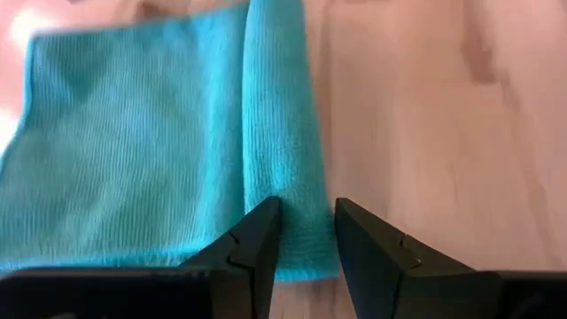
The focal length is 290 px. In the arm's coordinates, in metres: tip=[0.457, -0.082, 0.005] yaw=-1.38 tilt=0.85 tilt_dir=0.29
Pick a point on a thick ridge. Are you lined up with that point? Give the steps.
Thick ridge: pixel (279, 116)
Where the gripper would land if lowered straight down: (312, 212)
Offset right in the image ≈ -0.011 m
Offset up in the image ≈ 0.037 m
Image right, in the arm's axes = (cos(yaw), sin(yaw)) = (cos(-1.38), sin(-1.38)) = (0.190, -0.982)
Image up, in the arm's axes = (-sin(yaw), cos(yaw)) = (0.982, 0.190)
Move = offset right × image right + offset up × image up = -0.011 × (0.190, -0.982) + 0.037 × (0.982, 0.190) = (0.034, 0.018) m
Goal = tip + move = (0.457, -0.082) + (0.034, 0.018) = (0.491, -0.064) m
Distance to move = √(0.034² + 0.018²) = 0.038 m
Lined up (within 0.02 m)? 0.038 ≥ 0.02, so no
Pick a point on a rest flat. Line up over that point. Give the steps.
Rest flat: pixel (134, 151)
Where the gripper would land if lowered straight down: (312, 212)
Offset right in the image ≈ -0.087 m
Offset up in the image ≈ 0.037 m
Image right, in the arm's axes = (cos(yaw), sin(yaw)) = (cos(-1.38), sin(-1.38)) = (0.190, -0.982)
Image up, in the arm's axes = (-sin(yaw), cos(yaw)) = (0.982, 0.190)
Move = offset right × image right + offset up × image up = -0.087 × (0.190, -0.982) + 0.037 × (0.982, 0.190) = (0.020, 0.092) m
Goal = tip + move = (0.457, -0.082) + (0.020, 0.092) = (0.477, 0.010) m
Distance to move = √(0.020² + 0.092²) = 0.094 m
Lined up before the move (within 0.02 m)? 0.094 ≥ 0.02, so no
